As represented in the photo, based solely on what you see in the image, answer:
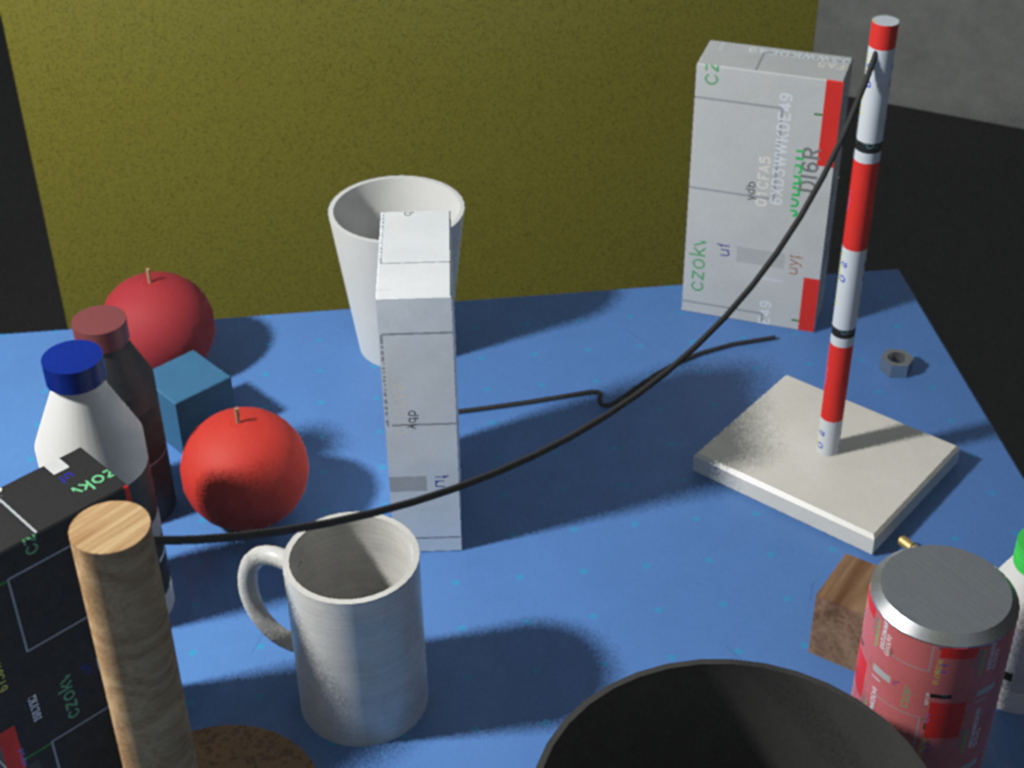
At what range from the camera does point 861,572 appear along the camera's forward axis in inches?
32.74

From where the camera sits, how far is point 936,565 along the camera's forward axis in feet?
2.357

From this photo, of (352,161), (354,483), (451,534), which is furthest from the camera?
(352,161)

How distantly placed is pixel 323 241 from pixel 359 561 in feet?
2.156

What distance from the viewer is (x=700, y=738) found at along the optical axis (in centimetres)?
73.4

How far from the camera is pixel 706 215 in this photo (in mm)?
1064

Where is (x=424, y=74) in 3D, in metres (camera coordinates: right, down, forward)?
(-0.074, -0.263, 1.333)

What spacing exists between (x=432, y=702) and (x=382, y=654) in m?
0.070

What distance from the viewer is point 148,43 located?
1.289 metres

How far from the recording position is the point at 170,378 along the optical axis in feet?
3.225

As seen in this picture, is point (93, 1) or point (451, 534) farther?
point (93, 1)

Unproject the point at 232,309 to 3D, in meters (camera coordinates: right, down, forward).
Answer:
(-0.258, -0.069, 1.448)

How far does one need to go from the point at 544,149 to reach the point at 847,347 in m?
0.541

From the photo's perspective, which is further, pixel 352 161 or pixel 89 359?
pixel 352 161

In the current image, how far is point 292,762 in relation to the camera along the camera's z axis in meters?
0.780

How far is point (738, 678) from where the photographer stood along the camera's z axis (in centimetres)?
71.1

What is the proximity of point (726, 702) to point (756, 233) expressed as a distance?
1.394 feet
